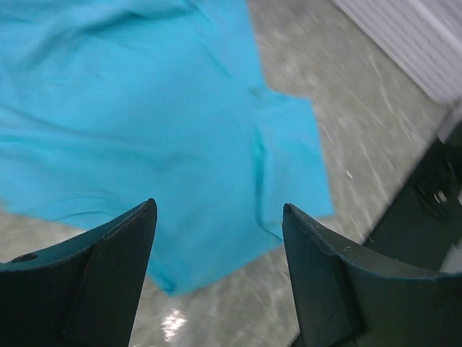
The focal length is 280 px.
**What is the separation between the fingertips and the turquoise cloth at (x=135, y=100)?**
That's about 238 mm.

